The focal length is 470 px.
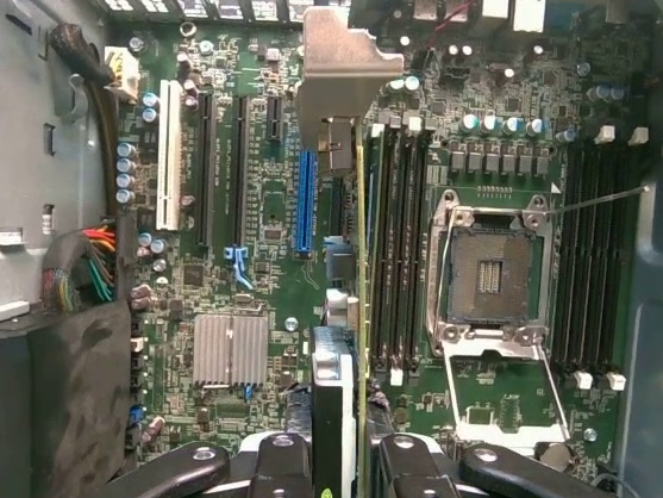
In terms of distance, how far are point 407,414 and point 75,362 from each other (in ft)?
0.640

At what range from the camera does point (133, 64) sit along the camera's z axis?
0.881 ft

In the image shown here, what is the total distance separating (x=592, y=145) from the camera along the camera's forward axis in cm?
29.0

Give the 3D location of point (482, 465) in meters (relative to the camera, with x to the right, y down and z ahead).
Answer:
(0.031, 0.045, 0.097)

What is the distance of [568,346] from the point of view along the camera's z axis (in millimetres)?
297

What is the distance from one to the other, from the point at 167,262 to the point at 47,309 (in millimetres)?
81

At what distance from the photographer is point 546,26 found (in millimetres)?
286

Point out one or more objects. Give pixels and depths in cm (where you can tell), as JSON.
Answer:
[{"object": "gpu", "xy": [335, 374]}, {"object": "green motherboard", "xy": [255, 209], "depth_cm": 28.5}]

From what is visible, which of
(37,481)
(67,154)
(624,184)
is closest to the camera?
(37,481)

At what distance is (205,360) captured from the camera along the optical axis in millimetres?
283

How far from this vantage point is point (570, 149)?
29.3cm

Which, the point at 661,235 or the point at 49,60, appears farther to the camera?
the point at 661,235

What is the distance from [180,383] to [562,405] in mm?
243

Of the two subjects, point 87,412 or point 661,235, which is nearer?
point 87,412

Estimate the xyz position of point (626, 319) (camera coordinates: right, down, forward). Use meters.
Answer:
(0.185, 0.045, 0.299)

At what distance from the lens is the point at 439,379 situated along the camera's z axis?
0.296 meters

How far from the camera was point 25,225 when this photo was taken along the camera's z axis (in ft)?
0.667

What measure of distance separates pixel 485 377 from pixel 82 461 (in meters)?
0.232
